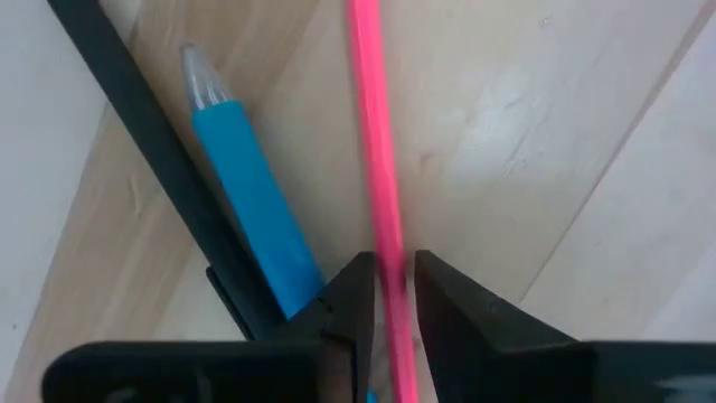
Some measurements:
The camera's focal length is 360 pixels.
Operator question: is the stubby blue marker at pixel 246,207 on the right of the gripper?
No.
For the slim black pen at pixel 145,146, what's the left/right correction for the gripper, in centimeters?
Left 6.2 cm.
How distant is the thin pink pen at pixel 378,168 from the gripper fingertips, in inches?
About 1.3 in.
